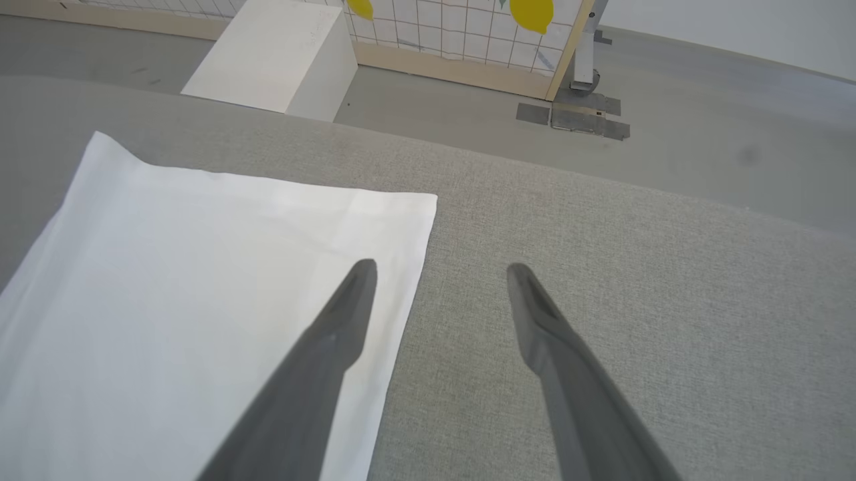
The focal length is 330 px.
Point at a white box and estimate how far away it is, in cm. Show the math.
Location: (273, 57)
Edge pixels: (217, 42), (356, 69)
Size in pixels = sqrt((356 - 217)**2 + (69 - 42)**2) = 142 px
True size ~ 27.3 cm
Distance from the camera = focal length * true size / size in pixels = 330 * 27.3 / 142 = 63.4 cm
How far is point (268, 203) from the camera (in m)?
0.250
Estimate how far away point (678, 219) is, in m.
0.254
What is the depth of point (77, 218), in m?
0.232
